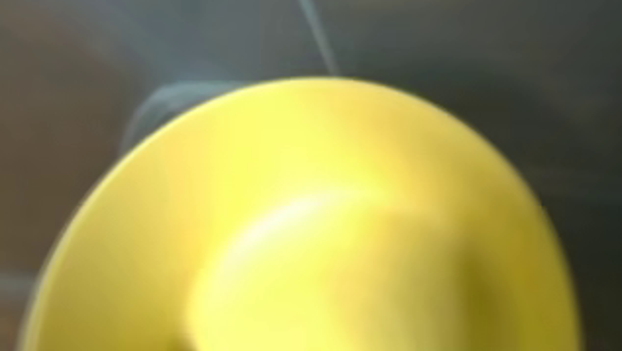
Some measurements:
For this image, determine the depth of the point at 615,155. 17.5 centimeters.
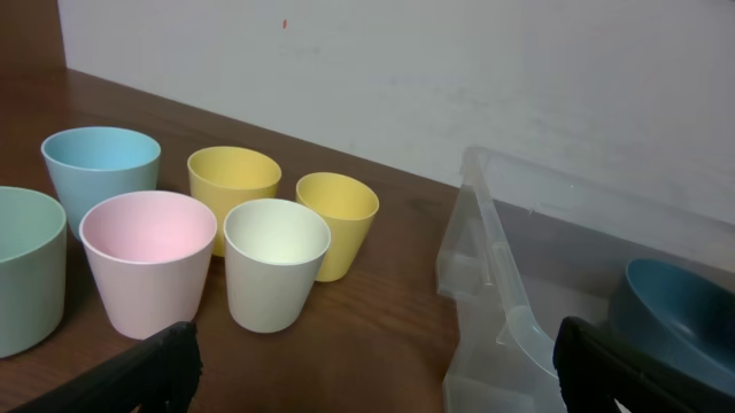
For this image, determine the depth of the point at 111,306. 23.8 centimeters.
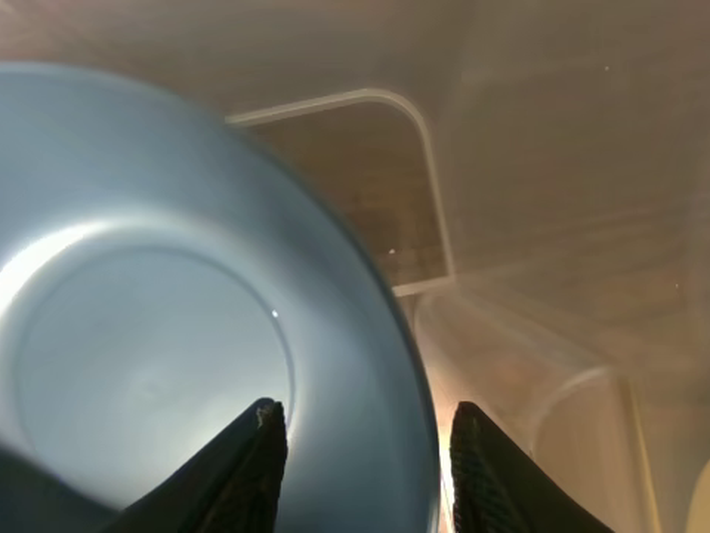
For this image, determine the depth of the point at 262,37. 17.0 centimeters.
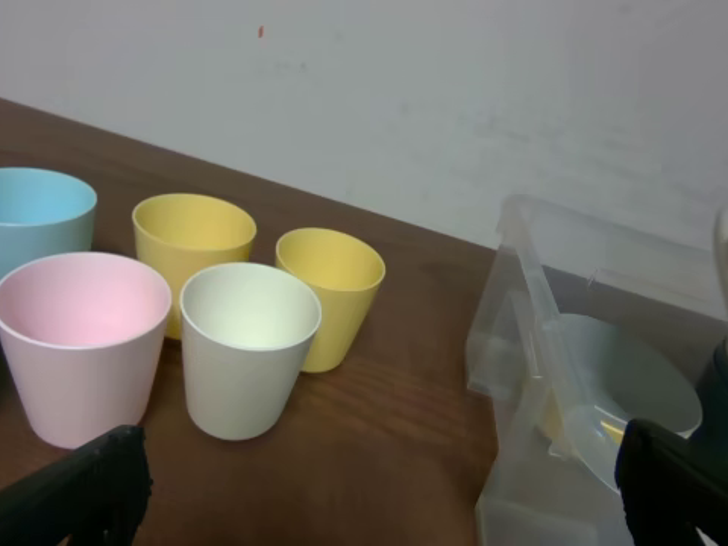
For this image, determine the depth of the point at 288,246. 34.7 centimeters.
